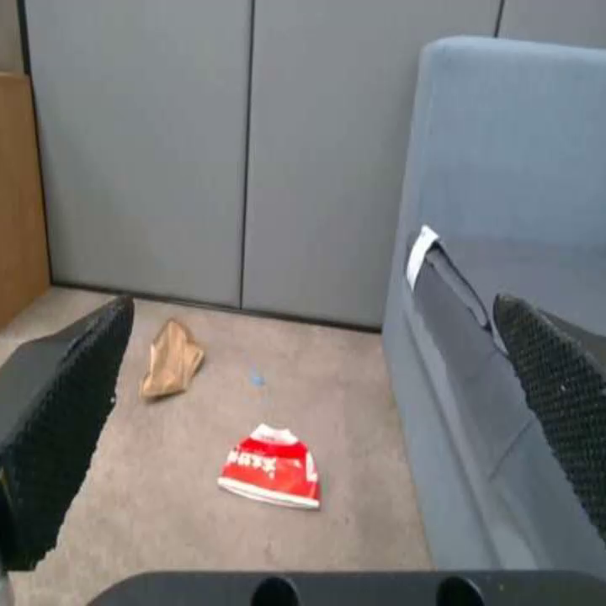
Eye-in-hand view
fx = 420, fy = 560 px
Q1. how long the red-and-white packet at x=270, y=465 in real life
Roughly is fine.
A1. 6 inches

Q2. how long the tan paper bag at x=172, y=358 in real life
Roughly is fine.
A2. 7 inches

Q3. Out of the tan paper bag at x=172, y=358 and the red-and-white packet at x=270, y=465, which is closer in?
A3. the red-and-white packet

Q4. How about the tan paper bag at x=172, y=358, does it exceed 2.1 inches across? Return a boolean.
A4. true

